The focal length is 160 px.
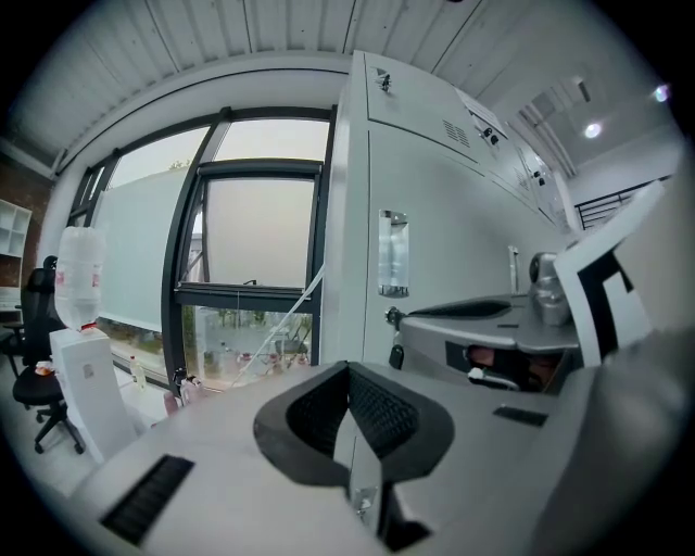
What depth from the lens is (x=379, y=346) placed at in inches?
7.25

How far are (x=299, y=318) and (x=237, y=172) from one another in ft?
3.635

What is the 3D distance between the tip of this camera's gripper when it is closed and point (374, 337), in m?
0.079

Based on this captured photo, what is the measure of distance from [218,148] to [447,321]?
5.578ft

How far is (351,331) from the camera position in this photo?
0.180 m

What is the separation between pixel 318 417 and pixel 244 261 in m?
1.162

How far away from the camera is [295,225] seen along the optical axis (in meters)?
1.006

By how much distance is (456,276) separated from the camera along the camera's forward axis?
0.213 meters

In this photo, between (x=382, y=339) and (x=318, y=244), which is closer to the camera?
(x=382, y=339)

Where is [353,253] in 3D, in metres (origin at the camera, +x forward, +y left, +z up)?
(0.186, -0.008, 0.030)

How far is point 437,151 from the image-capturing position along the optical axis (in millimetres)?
228

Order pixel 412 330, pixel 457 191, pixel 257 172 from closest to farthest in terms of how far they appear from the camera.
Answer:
pixel 412 330, pixel 457 191, pixel 257 172

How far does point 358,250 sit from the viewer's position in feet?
0.615

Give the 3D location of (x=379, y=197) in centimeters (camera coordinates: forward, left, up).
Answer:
(19.7, -4.3, 10.7)

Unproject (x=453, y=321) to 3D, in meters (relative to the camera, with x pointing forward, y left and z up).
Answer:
(0.102, -0.075, -0.030)

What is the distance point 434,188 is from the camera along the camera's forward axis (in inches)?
8.57

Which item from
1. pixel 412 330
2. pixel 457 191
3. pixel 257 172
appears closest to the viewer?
pixel 412 330

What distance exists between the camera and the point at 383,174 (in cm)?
20.2

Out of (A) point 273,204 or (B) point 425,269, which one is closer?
(B) point 425,269

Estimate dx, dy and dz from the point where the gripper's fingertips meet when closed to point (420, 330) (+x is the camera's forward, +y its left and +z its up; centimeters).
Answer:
(0.7, -4.9, 1.4)

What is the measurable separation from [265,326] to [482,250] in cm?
115.3

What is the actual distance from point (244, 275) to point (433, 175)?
3.788ft

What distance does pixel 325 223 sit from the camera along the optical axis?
0.890 meters

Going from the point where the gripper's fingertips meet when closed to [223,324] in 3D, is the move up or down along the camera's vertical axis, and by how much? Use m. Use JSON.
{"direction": "down", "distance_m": 0.257}

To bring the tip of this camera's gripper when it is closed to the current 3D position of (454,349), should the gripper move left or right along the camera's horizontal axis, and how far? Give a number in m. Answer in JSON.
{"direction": "right", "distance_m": 0.058}

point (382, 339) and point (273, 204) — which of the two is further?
point (273, 204)

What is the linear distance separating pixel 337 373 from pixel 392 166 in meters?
0.259
